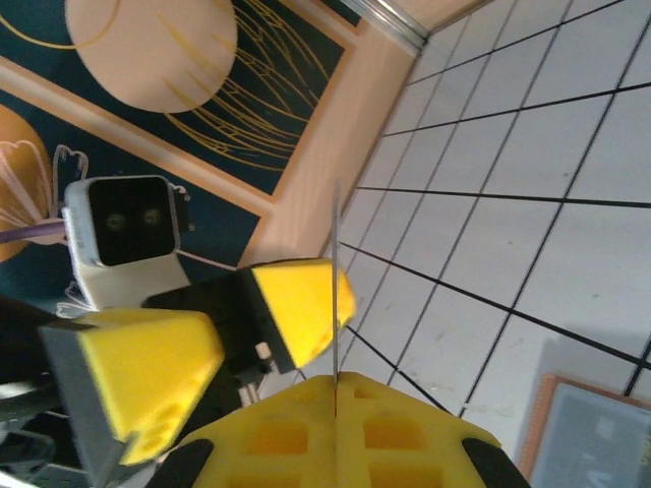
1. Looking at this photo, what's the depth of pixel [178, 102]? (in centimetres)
66.5
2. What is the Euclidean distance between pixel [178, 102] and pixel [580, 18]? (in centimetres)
56.6
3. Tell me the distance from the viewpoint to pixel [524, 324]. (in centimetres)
30.9
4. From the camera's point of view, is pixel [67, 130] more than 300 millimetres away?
Yep.
